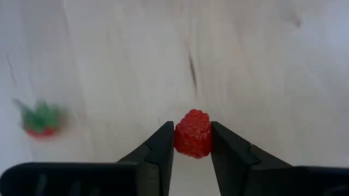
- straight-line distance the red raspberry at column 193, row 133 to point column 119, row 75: 92 mm
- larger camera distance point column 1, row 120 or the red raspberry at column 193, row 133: point column 1, row 120
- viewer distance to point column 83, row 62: 156 mm
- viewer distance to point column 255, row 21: 138 mm
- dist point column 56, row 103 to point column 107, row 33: 77 mm
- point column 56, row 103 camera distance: 155 mm
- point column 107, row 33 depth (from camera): 156 mm
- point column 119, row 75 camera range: 149 mm
